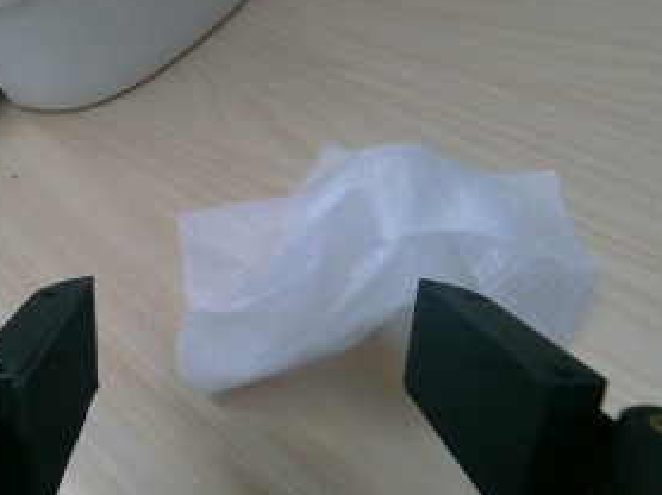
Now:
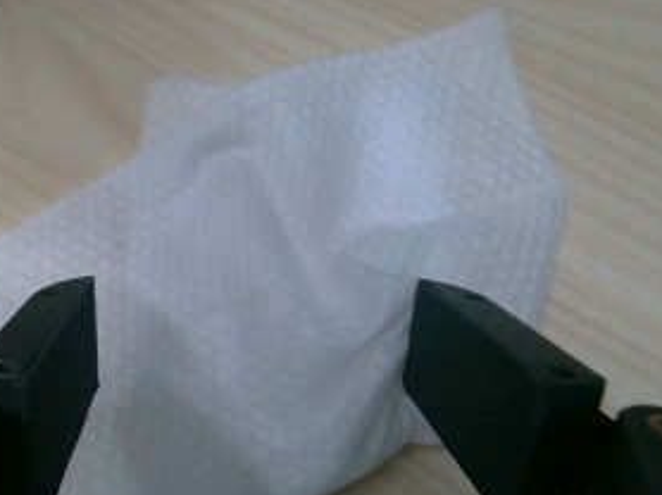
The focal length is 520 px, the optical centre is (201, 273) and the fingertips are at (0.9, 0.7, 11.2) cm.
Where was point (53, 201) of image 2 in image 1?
[247, 179]
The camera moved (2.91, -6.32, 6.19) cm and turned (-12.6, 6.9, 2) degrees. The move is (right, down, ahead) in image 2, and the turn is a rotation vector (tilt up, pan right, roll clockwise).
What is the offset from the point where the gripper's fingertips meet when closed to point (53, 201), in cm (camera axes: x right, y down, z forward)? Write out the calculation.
Match in image 1: (247, 179)
Lens distortion: small
Corrected for the turn = (247, 179) rotated by (12.6, -6.9, -2) degrees = (179, 54)
Disparity in y = 54 - 201 = -147 px
Pixels from centre = 54 - 273 = -219 px
Depth = (focal length * move down - pixels from centre * move ahead) / disparity = (520 * (-6.32) - (-219) * 6.19) / (-147) = (-3286.4 - (-1355.61)) / (-147) = -1930.79 / (-147) = 13.1 cm
Right of the camera = (x - centre x) * depth / focal length = (53 - 201) * 13.1 / 520 = -3.7 cm
Down from the camera = (y - centre y) * depth / focal length = (201 - 273) * 13.1 / 520 = -1.8 cm
Offset = (right, down, depth) - fingertips = (-3.7, -1.8, 13.1) - (0.9, 0.7, 11.2) = (-4.6, -2.5, 1.9) cm
Would closing now pinch that exact spot? no
